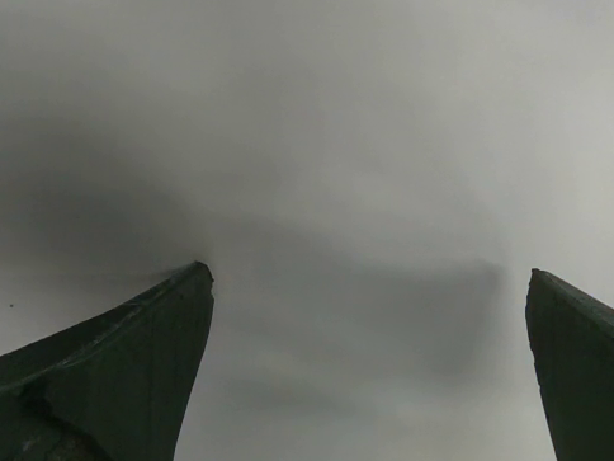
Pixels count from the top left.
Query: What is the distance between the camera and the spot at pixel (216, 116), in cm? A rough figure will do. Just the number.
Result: 15
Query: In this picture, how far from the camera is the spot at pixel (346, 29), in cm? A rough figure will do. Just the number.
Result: 15
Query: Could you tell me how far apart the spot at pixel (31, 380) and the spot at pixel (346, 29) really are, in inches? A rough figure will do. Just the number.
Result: 4
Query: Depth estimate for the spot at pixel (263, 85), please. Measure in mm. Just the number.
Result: 151
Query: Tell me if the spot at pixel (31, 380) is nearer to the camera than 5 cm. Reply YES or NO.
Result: NO
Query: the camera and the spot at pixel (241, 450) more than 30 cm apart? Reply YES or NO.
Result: NO
